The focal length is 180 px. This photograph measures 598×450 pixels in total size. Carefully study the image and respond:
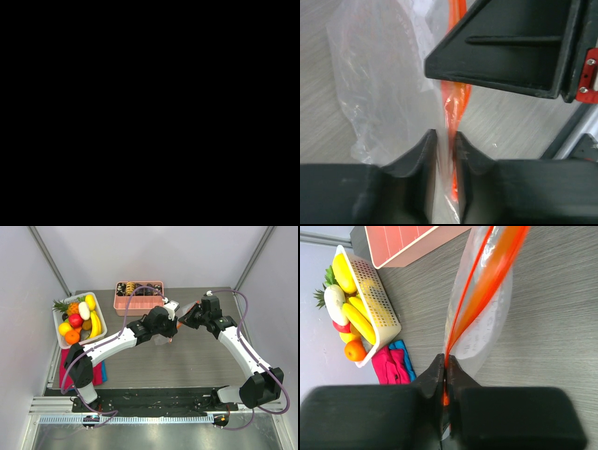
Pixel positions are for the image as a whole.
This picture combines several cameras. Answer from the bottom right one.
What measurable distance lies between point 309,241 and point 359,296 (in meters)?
0.375

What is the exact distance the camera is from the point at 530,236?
0.284m

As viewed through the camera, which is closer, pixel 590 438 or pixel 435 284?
pixel 590 438

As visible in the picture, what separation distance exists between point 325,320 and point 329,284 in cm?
21.8

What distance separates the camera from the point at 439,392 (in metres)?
0.077

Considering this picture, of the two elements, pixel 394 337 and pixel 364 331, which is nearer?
pixel 364 331

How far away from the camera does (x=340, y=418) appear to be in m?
0.031

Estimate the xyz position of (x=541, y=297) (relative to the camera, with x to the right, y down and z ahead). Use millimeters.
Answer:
(148, -64, 291)

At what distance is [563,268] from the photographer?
10.34 inches

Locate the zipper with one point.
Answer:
[486, 287]

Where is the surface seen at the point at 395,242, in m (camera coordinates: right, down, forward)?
(-0.141, -0.248, 0.472)

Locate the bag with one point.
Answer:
(486, 333)

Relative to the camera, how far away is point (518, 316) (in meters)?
0.323

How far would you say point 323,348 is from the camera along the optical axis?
0.700m

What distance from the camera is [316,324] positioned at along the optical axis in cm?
68.6

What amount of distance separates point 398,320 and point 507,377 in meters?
0.392

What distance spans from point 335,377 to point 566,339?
2.605 feet

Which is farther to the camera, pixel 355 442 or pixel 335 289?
pixel 335 289

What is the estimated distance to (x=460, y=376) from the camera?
0.097 meters
